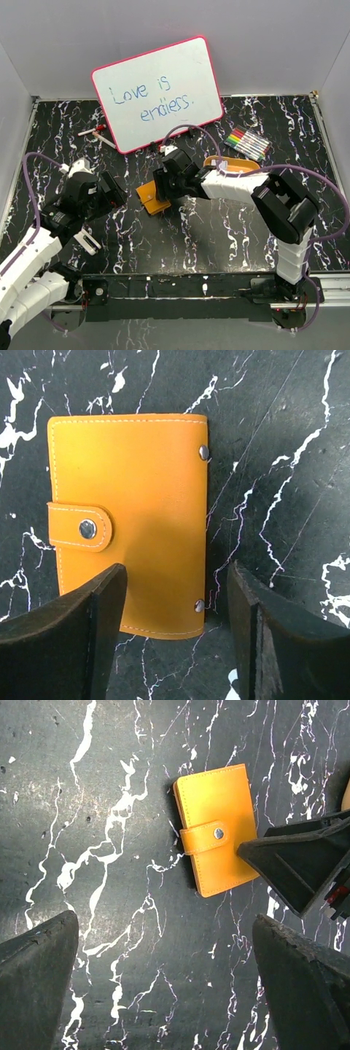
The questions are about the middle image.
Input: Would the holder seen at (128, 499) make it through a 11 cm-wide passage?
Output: Yep.
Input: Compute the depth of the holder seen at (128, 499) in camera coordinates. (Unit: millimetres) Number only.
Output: 147
